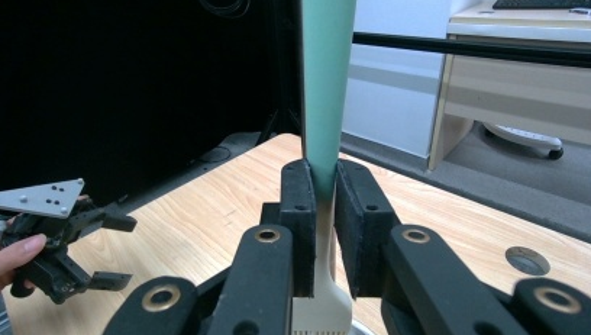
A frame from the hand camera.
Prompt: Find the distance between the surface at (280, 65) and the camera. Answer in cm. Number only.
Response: 159.4

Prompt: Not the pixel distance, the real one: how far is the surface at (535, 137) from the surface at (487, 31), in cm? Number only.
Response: 82.5

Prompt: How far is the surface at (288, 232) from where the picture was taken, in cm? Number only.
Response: 7.0

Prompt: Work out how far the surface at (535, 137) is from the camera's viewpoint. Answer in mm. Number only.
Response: 1680

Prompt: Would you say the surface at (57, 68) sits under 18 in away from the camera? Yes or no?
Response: No.

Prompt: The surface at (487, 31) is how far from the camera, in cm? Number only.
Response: 118.6

